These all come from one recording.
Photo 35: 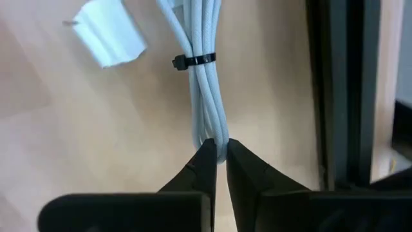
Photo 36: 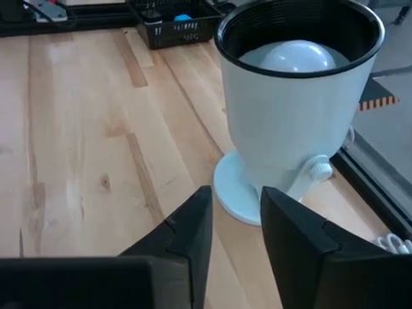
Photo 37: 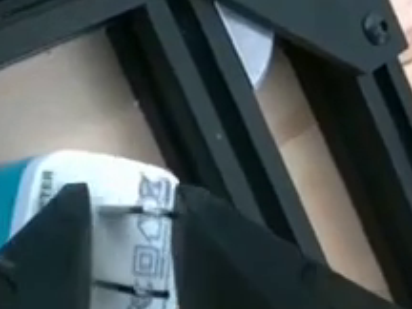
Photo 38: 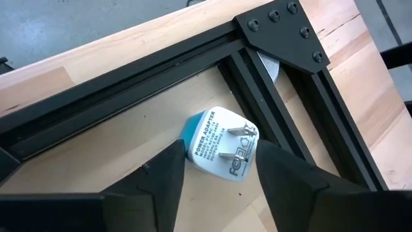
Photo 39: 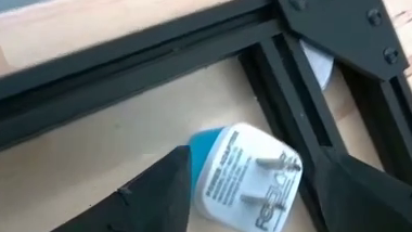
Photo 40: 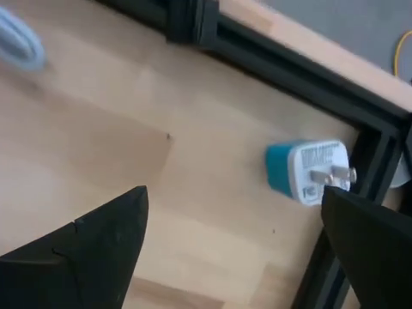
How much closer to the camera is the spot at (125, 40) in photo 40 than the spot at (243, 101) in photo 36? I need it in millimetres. 28 mm.
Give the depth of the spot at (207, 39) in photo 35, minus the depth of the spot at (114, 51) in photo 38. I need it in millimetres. -35 mm.
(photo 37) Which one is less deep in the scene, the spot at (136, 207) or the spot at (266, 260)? The spot at (266, 260).
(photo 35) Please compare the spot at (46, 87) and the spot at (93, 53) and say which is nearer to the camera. The spot at (93, 53).
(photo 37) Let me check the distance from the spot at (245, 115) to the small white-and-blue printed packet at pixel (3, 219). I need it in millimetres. 65 mm.
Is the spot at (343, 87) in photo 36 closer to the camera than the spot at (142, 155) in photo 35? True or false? False.
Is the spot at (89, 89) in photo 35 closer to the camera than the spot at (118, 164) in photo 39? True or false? True.
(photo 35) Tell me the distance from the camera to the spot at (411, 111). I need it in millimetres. 105 mm.
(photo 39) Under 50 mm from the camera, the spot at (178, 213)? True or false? False.
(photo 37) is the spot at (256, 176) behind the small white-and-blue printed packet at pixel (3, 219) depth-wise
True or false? True.
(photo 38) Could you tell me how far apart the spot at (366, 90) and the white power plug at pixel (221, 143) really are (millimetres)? 190 mm.
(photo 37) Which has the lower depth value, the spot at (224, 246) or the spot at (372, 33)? The spot at (224, 246).
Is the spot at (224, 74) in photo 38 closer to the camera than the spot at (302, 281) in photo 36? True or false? False.
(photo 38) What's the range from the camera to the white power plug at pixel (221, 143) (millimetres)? 100 mm.
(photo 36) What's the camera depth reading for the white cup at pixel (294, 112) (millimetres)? 172 mm.
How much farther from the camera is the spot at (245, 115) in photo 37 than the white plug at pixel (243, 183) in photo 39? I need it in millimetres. 48 mm.
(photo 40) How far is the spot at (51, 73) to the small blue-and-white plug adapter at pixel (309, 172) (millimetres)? 148 mm.
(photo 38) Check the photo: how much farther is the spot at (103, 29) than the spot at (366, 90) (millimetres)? 642 mm.
